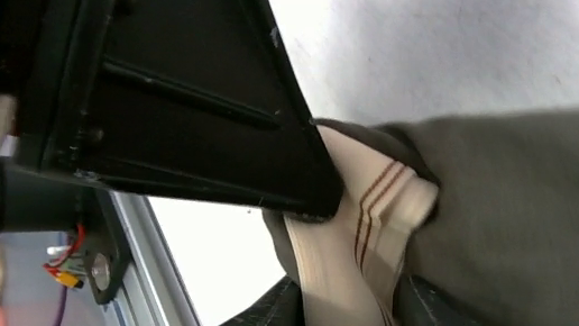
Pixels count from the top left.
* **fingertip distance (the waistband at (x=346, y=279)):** 0.8 cm
